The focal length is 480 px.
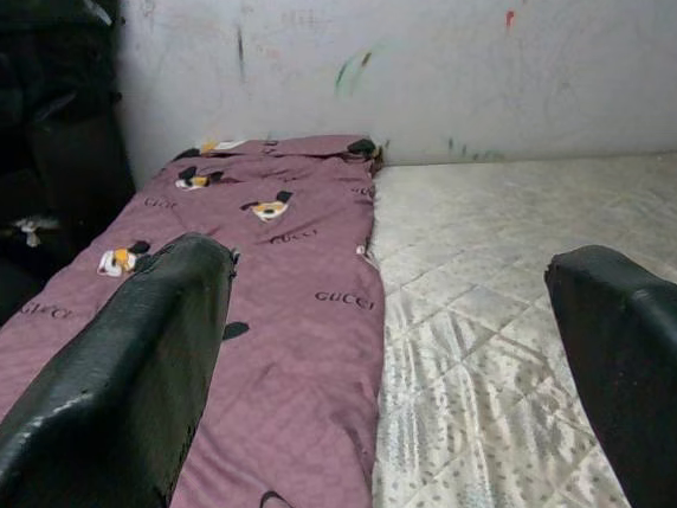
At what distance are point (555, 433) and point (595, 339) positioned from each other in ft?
1.797

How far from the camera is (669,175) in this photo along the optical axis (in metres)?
1.195

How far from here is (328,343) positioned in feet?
2.255

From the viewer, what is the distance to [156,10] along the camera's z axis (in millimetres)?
1265

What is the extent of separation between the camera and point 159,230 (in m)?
1.058

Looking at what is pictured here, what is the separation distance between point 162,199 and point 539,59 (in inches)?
41.22

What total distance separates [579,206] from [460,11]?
0.590 meters

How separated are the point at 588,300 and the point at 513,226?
0.981 meters

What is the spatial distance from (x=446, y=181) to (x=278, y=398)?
2.751 ft

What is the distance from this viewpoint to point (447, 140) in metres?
1.372

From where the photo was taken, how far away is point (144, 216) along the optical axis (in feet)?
3.677

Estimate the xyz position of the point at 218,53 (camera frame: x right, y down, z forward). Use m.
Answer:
(-0.326, -0.546, 1.307)

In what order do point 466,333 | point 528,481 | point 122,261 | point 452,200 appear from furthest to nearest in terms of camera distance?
1. point 452,200
2. point 122,261
3. point 466,333
4. point 528,481

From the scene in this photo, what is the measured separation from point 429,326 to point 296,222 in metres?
0.412

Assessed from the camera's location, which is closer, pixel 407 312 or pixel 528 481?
pixel 528 481

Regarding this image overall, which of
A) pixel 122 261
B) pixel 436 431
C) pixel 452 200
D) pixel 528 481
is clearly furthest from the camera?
pixel 452 200

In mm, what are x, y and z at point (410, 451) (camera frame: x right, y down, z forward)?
(82, 224, 549)

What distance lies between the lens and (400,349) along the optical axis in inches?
27.57

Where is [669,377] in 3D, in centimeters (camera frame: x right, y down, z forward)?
(4.5, 1.7, 6.5)

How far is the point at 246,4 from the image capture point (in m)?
1.245

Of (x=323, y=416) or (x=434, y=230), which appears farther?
(x=434, y=230)

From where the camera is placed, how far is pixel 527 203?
1.113 m

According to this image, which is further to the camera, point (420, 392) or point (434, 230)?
point (434, 230)
